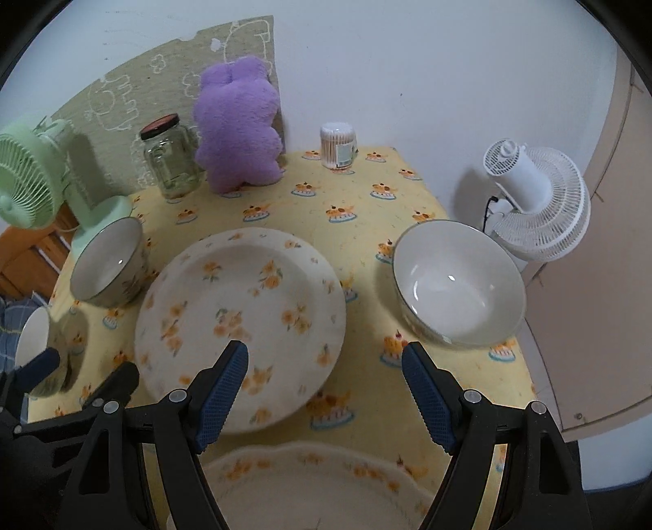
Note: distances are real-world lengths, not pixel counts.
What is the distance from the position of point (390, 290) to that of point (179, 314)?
0.218 metres

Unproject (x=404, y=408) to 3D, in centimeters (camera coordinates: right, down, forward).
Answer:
(6.7, 10.8, 18.3)

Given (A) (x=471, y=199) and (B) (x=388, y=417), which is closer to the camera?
(B) (x=388, y=417)

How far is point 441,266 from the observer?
8.78 inches

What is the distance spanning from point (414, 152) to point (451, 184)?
159 millimetres

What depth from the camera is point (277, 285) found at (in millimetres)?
246

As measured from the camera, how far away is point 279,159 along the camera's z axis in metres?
0.415

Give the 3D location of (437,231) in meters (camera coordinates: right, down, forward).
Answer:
(0.103, -0.044, 0.211)

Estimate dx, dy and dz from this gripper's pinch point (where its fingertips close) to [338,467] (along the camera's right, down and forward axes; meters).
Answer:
(0.008, 0.094, 0.009)

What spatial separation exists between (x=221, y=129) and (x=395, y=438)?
414mm

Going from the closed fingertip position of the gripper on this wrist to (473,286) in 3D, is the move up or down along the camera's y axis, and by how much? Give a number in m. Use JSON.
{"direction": "up", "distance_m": 0.029}

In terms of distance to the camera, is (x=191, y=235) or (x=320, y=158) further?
(x=320, y=158)

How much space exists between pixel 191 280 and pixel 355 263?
7.07 inches

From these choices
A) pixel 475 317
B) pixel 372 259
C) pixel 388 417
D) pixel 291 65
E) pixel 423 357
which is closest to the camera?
pixel 423 357

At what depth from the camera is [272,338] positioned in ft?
0.716

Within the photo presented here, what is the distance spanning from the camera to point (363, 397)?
0.627 ft

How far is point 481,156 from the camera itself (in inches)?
19.26

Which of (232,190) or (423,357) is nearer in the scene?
(423,357)

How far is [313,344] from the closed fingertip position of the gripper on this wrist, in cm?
6.2

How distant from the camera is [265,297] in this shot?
243 mm

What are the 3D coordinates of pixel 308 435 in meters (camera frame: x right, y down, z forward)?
(-0.013, 0.125, 0.174)

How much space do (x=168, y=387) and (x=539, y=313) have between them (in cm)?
134.2

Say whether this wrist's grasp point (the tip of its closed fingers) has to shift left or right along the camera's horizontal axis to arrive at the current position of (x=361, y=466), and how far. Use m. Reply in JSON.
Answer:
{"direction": "right", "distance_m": 0.024}

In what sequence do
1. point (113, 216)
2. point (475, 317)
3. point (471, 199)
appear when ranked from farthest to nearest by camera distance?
1. point (471, 199)
2. point (113, 216)
3. point (475, 317)

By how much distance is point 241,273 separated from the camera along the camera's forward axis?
256mm

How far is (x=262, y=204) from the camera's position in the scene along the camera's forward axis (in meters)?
0.338

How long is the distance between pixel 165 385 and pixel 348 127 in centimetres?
40.8
